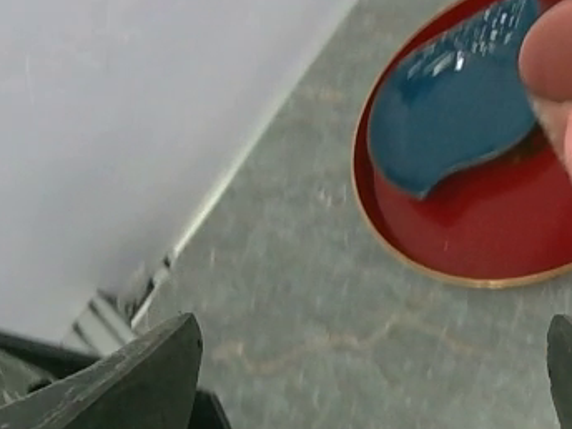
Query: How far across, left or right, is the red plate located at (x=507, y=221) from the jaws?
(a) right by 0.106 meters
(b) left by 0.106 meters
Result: (a) right by 0.106 meters
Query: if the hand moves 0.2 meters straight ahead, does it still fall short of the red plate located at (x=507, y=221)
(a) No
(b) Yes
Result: (b) Yes
